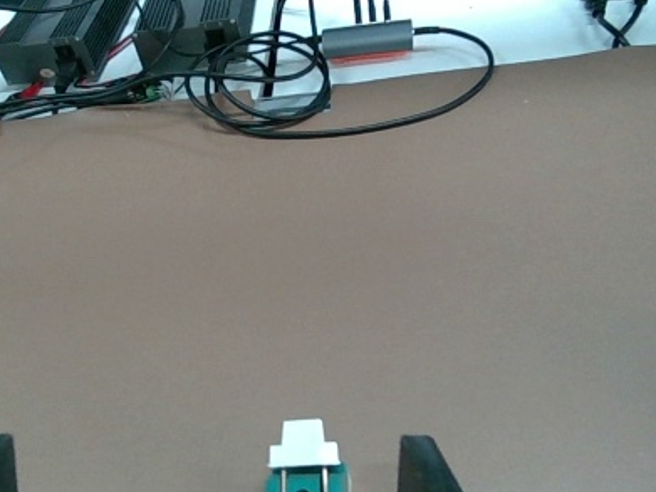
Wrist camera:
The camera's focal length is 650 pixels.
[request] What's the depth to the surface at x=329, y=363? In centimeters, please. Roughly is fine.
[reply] 45 cm.
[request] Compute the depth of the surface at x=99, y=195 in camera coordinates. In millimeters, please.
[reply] 596 mm.
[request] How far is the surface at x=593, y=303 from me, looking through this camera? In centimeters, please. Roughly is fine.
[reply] 46 cm.
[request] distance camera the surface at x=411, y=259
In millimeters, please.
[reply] 505 mm.
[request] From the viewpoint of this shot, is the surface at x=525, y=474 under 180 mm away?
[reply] Nope.
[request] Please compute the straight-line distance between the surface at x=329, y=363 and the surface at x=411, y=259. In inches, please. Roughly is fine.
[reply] 4 in.
